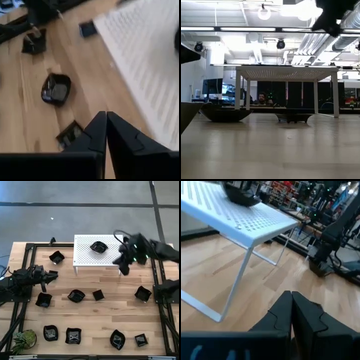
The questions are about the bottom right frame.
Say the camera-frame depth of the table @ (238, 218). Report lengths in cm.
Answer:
Around 23.6 cm.
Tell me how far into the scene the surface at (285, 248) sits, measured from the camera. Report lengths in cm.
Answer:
The depth is 73.0 cm.
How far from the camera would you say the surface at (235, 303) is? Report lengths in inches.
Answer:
Somewhere near 12.3 in.
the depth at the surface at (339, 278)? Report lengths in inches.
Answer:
Roughly 26.7 in from the viewpoint.
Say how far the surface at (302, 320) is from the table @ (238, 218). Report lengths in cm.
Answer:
The distance is about 20.0 cm.
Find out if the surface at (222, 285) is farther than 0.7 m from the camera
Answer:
Nope.
